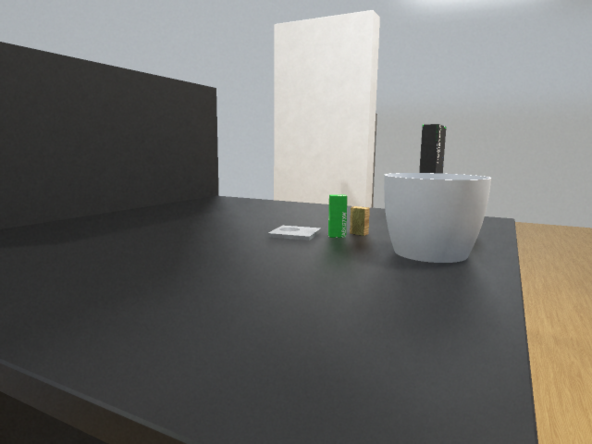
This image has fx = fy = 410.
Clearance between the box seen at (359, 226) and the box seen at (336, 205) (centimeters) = 2
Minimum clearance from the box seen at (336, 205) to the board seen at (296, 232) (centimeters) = 2
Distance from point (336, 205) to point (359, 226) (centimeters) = 7
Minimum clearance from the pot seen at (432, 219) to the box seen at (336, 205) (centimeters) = 9
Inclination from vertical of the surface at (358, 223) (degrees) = 0
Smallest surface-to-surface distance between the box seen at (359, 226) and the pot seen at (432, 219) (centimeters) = 8
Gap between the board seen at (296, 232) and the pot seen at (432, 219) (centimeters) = 15
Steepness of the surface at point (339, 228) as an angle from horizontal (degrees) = 90
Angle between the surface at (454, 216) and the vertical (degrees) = 8
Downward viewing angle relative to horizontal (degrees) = 10
